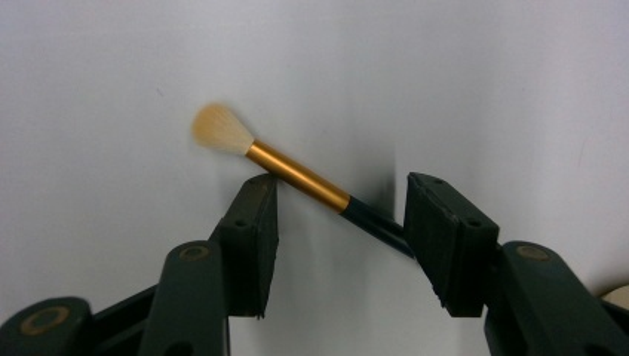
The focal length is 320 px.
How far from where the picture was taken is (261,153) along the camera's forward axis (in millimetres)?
97

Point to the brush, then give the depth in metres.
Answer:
(297,174), 0.101 metres

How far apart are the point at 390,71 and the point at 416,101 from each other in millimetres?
13

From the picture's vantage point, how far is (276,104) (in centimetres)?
10.1

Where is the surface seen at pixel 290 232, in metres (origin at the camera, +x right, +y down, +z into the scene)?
(-0.008, 0.019, 0.112)

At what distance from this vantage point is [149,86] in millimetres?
94

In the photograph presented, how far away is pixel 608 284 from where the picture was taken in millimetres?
139

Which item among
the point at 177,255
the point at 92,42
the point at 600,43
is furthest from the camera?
the point at 600,43

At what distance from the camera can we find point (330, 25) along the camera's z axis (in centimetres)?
9.7

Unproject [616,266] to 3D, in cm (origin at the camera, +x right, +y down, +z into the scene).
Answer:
(13.0, 3.8, 13.7)

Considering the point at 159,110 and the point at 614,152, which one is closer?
the point at 159,110

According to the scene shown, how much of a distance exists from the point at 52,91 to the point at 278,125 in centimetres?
6.5

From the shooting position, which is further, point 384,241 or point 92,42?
point 384,241

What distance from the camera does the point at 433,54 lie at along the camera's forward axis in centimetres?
10.4

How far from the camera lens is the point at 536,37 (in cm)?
10.8

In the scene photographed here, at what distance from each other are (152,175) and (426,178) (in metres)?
0.08

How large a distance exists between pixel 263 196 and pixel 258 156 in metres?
0.02

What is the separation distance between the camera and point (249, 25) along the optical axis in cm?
9.4
